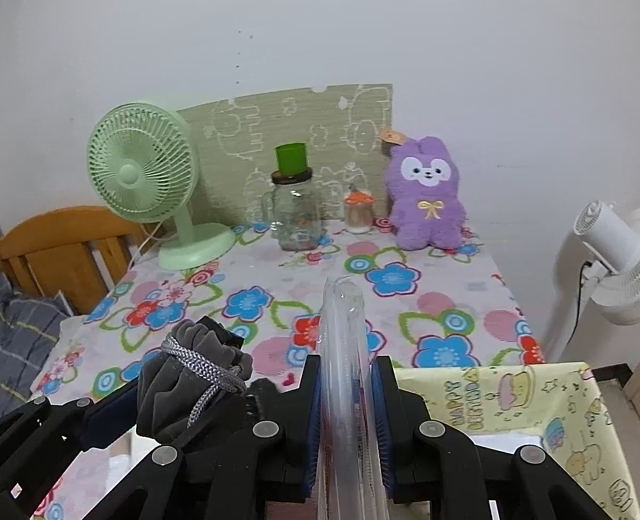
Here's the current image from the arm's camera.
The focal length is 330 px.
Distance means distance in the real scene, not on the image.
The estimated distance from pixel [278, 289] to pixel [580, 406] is 0.42 m.
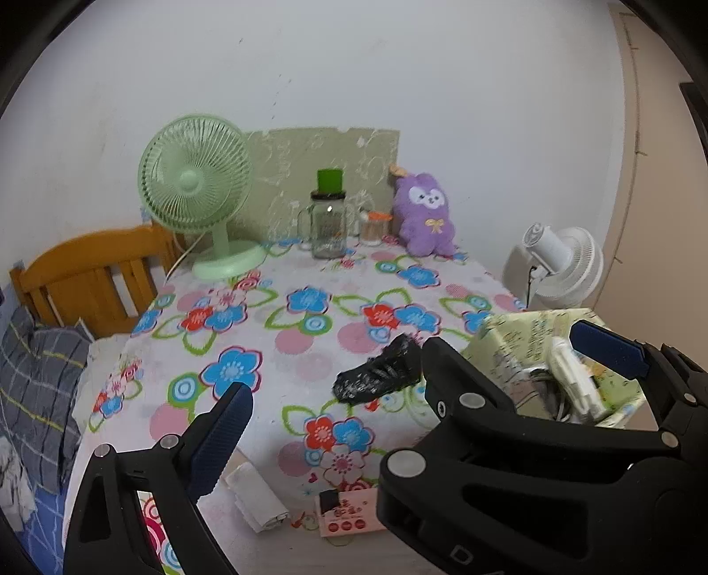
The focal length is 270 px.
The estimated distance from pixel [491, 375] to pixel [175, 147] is 0.53 m.
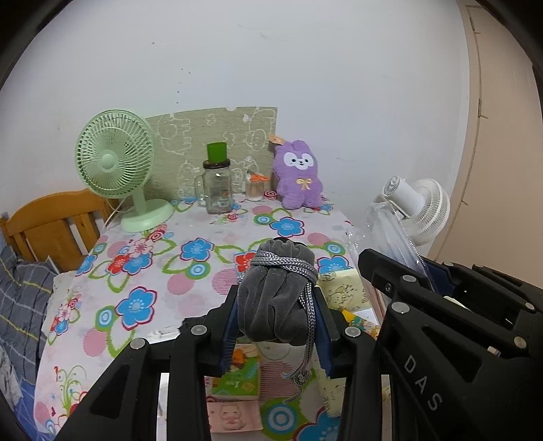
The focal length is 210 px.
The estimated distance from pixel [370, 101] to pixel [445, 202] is 0.45 m.
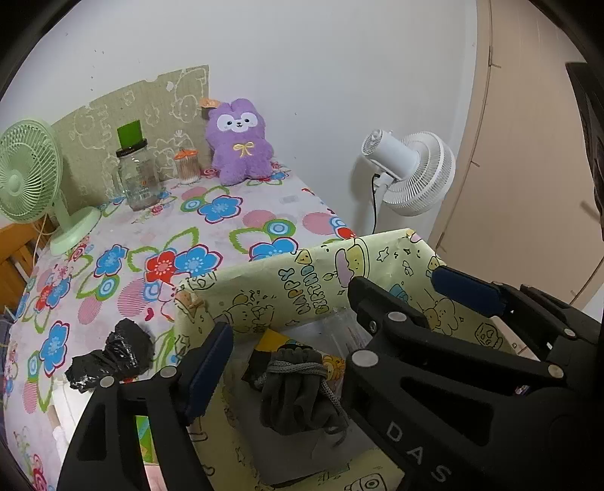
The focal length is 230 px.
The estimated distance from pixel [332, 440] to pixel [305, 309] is 0.11 m.
